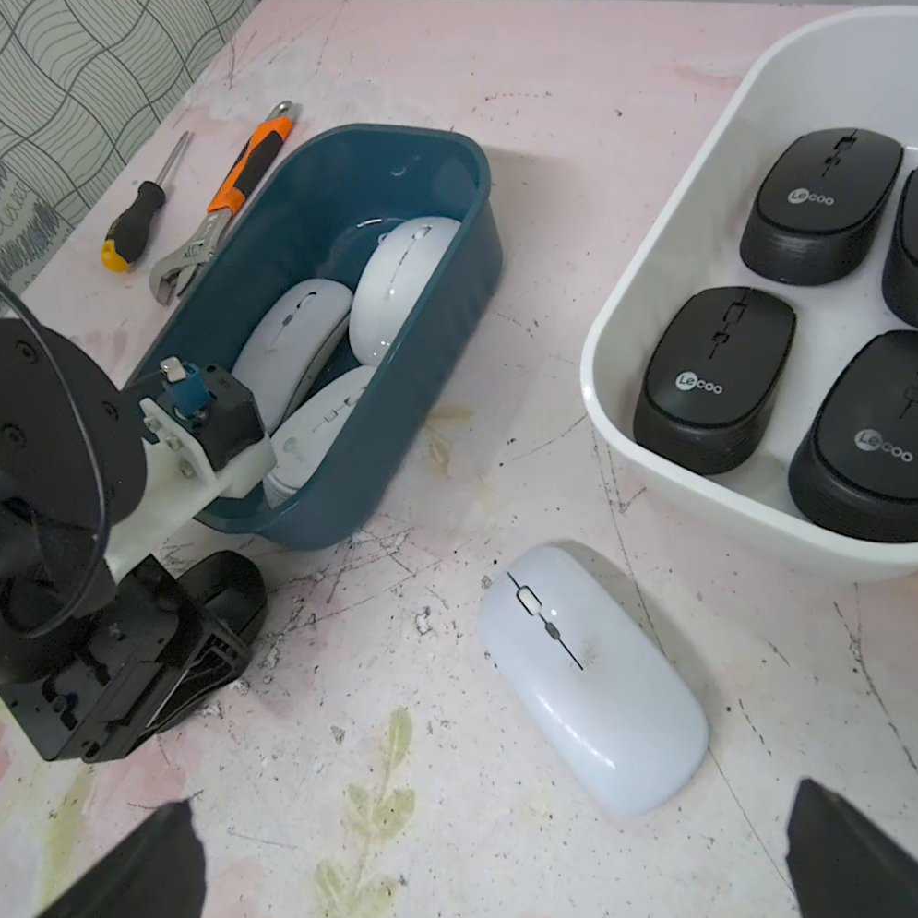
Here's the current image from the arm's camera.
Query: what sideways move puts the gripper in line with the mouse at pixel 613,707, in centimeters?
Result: Roughly 4.7 cm to the right for the mouse at pixel 613,707.
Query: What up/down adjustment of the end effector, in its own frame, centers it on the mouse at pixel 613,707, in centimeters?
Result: The up/down offset of the mouse at pixel 613,707 from the tool axis, in the tool frame, is 9.7 cm down.
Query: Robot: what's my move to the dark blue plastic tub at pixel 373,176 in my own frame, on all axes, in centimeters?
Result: 8.0 cm to the left, 7.1 cm up and 38.5 cm forward to reach the dark blue plastic tub at pixel 373,176.
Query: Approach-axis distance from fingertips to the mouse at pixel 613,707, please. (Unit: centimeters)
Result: Looks like 11.9 cm.
